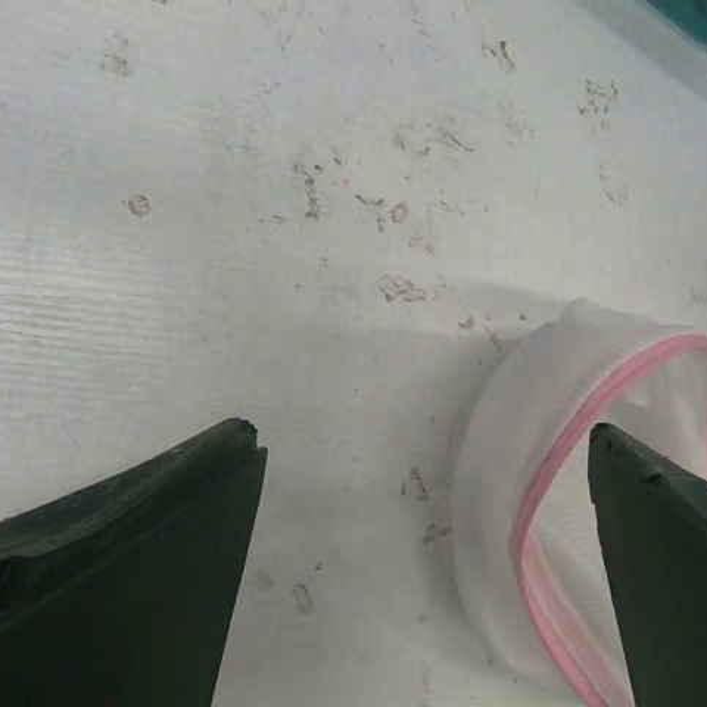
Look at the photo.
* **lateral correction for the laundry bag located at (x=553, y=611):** Right.
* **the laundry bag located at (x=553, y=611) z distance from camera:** 8 in.
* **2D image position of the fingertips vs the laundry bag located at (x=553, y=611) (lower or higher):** Higher.
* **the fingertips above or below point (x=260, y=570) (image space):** Above.
